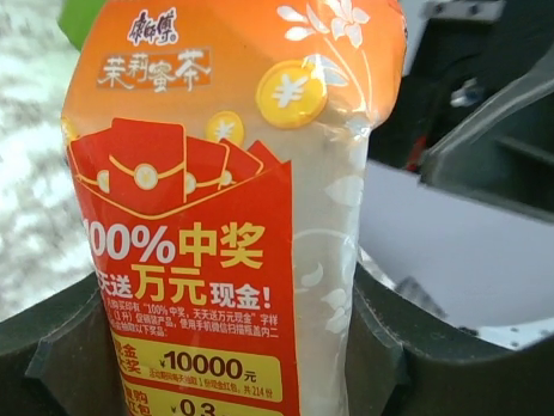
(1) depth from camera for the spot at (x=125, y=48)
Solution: Around 8.1 centimetres.
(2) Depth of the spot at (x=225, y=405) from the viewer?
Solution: Around 9.0 centimetres.
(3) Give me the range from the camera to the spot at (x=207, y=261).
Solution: Around 8.2 centimetres.
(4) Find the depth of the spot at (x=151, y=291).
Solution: Around 8.6 centimetres.
